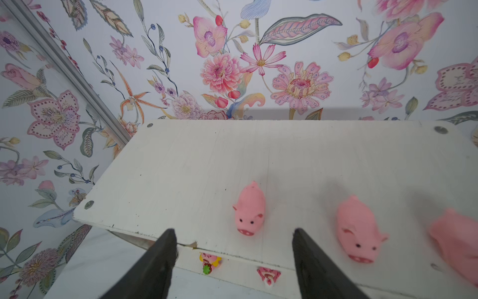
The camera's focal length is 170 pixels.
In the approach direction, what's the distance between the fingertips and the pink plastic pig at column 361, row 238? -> 26 mm
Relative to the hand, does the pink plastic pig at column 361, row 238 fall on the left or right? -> right
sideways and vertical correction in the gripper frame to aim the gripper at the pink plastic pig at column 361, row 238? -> right: 106 mm; down: 40 mm
